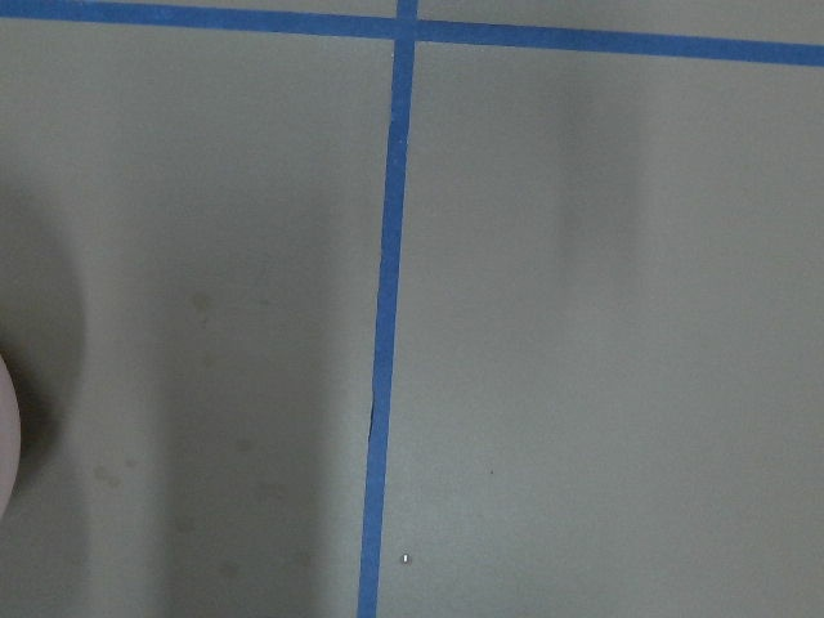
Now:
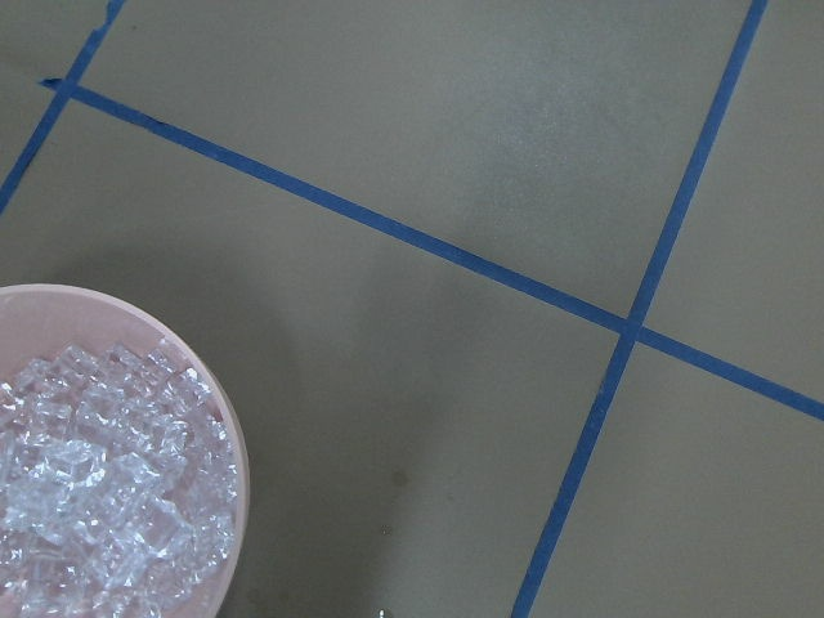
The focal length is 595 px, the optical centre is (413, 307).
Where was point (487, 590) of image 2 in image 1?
[337, 382]
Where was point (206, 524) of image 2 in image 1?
out of view
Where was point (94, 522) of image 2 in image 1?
out of view
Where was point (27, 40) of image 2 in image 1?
out of view
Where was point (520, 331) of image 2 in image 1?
[275, 81]
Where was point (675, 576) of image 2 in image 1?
[537, 296]
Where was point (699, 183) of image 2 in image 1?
out of view
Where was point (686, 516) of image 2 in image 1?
[533, 227]
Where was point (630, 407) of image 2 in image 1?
[432, 125]
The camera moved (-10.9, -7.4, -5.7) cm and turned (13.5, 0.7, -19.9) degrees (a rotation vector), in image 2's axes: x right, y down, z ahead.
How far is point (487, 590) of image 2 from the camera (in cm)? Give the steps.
Match in image 1: (337, 382)
Lens distortion: small
With the camera's turn undone = (337, 382) rotated by (-13.5, -0.7, 19.9) degrees = (278, 495)
Parallax in x = 278 - 487 = -209 px
Pixels from centre = 278 - 413 = -135 px
Depth = (focal length * move right - pixels from centre * move ahead) / parallax = (595 * (-10.9) - (-135) * (-5.7)) / (-209) = (-6485.5 - 769.5) / (-209) = -7255 / (-209) = 34.7 cm
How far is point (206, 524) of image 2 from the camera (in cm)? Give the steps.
Match in image 1: out of view, so can't triangulate
Depth: about 31.5 cm
